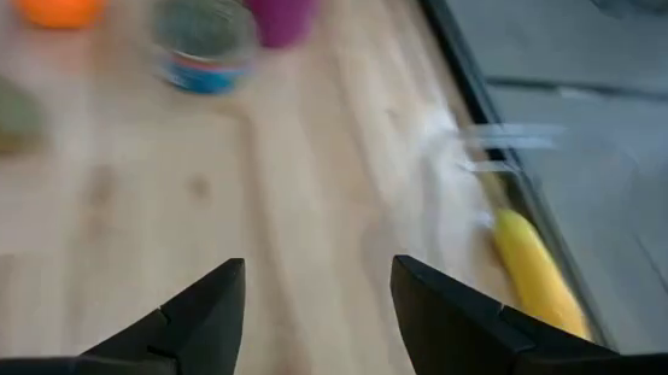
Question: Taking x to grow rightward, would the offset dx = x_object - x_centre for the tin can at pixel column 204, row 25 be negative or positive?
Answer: Negative.

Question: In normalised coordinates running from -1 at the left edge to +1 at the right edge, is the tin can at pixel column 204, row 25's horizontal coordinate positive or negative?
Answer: Negative.

